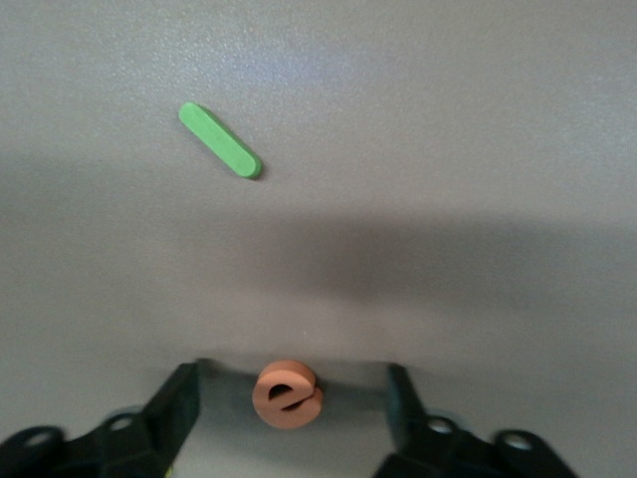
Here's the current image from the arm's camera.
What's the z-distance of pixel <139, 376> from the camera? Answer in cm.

I'd estimate 15.6cm.

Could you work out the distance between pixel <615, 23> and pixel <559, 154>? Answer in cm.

Best guess: 4.3cm.

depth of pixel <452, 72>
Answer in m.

I'd say 0.127m.

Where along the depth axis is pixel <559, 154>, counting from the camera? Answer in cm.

That's 13.1cm.

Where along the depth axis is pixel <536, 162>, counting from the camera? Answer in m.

Its depth is about 0.131m.

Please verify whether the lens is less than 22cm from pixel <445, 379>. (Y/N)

Y.

